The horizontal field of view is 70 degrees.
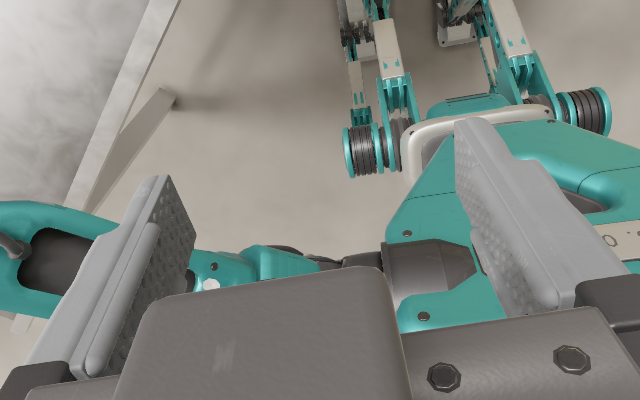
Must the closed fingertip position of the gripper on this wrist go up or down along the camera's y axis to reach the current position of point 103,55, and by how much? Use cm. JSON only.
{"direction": "up", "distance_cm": 16.3}

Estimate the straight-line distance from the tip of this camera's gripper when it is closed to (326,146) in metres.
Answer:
1.444

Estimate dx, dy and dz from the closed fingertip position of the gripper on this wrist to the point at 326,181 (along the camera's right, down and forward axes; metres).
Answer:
(0.025, -0.062, 1.516)

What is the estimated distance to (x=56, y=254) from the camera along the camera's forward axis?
0.877 ft

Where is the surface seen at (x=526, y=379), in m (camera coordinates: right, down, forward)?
(0.028, 0.025, 0.063)

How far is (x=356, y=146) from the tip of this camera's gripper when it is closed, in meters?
0.555

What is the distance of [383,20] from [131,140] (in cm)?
75.6

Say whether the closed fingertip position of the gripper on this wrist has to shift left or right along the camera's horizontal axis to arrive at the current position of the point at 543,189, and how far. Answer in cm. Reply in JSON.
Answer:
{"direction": "right", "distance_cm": 5.5}

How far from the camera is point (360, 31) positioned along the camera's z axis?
1.315 m

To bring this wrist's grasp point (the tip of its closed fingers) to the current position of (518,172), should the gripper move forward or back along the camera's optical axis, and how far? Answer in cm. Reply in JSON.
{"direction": "back", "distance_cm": 4.2}

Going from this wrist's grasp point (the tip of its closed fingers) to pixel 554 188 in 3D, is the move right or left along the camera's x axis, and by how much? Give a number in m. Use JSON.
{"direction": "right", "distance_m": 0.057}

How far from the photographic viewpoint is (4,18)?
0.515 metres

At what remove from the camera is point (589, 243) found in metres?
0.093

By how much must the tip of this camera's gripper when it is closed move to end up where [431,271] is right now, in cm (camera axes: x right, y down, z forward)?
(8.8, 6.2, 19.6)

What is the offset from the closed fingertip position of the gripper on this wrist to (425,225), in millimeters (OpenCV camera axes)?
(96, 29, 252)

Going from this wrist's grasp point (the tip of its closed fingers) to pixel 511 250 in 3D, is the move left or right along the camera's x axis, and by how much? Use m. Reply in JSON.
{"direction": "right", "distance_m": 0.044}

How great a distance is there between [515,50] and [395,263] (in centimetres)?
52.5

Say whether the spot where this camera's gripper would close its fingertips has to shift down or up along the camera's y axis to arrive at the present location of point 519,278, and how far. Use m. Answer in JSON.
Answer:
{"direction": "down", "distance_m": 0.025}

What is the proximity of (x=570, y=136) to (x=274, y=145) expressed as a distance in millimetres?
1197

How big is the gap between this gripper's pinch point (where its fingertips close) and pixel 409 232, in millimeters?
263
